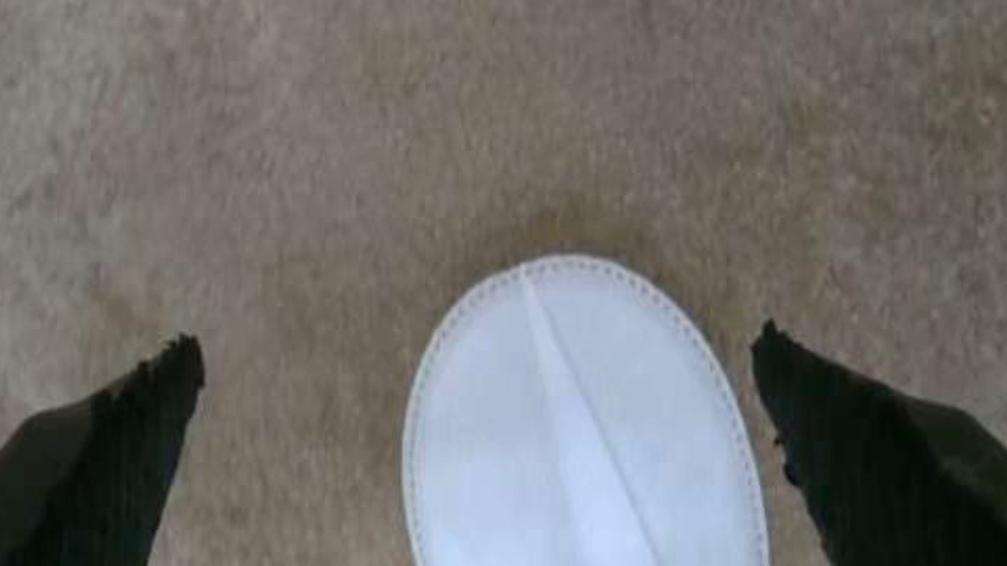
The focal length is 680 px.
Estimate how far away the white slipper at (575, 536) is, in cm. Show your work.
Actual span ≈ 11.5 cm
Edges: (415, 550), (764, 521)
Apparent span = √((764 - 415)² + (550 - 521)²) = 350 px
Depth = focal length × actual span / apparent span = 680 × 11.5 / 350 = 22.3 cm
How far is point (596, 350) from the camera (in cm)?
21.3
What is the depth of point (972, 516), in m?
0.079
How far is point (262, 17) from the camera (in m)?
0.226
